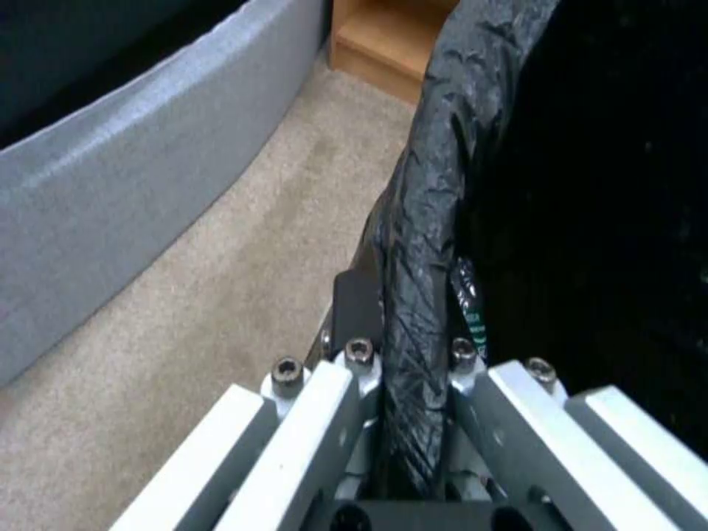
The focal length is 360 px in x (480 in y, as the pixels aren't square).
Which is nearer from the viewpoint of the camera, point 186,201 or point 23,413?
point 23,413

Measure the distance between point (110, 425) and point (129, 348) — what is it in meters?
0.077

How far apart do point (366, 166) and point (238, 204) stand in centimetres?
24.8

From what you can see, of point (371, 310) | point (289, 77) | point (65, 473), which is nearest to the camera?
point (371, 310)

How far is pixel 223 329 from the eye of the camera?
1.630ft

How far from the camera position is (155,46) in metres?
0.444

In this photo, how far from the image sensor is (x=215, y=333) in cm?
49.2

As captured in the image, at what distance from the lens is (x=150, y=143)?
0.448 m

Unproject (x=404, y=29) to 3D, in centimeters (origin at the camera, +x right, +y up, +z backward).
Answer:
(12.1, 42.6, -86.3)

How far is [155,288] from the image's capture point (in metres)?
0.511

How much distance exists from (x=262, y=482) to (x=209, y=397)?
16.93 inches

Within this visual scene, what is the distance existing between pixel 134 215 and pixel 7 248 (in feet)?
0.431

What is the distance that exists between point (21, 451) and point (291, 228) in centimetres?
39.1

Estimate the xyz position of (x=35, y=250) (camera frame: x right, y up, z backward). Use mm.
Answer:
(-343, 12, -382)

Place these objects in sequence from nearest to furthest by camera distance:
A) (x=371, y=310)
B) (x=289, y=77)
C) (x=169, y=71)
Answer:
(x=371, y=310) → (x=169, y=71) → (x=289, y=77)

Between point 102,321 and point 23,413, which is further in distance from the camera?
point 102,321

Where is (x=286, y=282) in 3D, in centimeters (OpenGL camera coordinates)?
(-10.3, -2.0, -54.8)

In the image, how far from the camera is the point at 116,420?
42.1cm

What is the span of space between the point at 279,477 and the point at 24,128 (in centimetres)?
45.5

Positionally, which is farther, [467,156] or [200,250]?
[200,250]

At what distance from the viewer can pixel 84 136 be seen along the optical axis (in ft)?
1.278

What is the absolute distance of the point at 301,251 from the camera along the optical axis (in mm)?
580

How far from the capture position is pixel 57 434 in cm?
40.5
